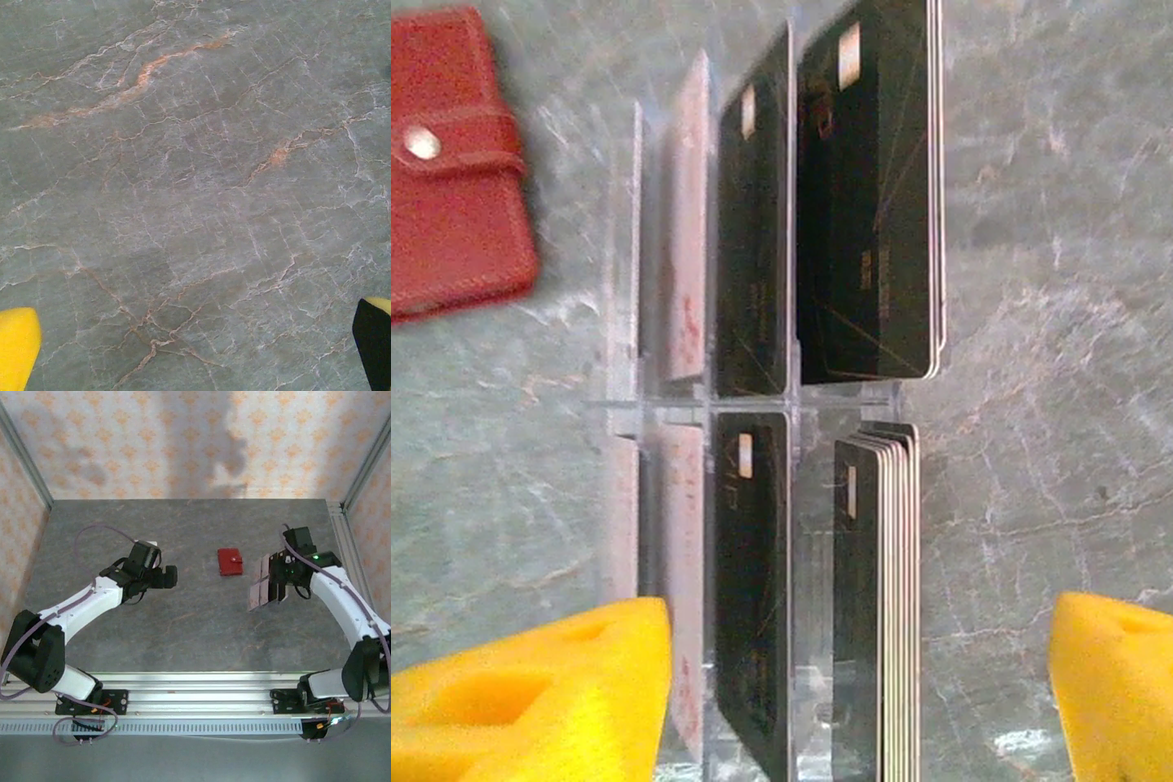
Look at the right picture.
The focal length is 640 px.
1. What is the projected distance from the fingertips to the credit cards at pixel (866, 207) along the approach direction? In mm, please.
About 71 mm along the axis.
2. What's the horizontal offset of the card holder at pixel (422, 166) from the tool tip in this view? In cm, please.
14.9 cm left.
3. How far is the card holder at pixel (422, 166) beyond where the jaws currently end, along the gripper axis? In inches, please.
Approx. 6.3 in.
